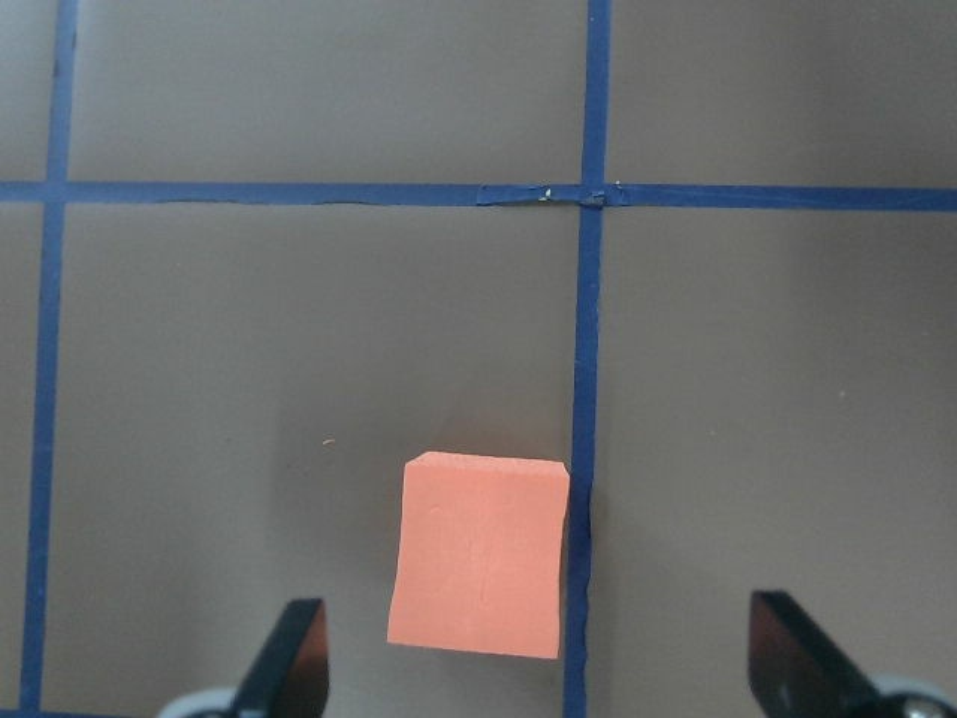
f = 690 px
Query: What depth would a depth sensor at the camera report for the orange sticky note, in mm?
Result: 239 mm
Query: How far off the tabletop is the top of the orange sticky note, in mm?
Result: 59 mm
